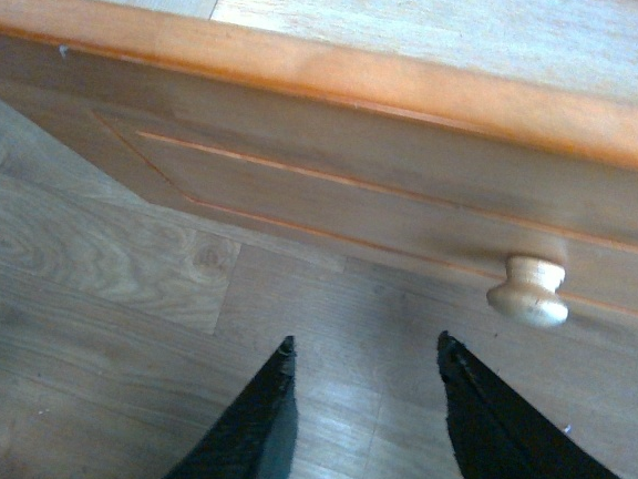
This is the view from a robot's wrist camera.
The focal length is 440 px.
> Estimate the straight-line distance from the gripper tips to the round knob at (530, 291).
Distance from the fingertips to the round knob at (530, 291): 7.2 centimeters.
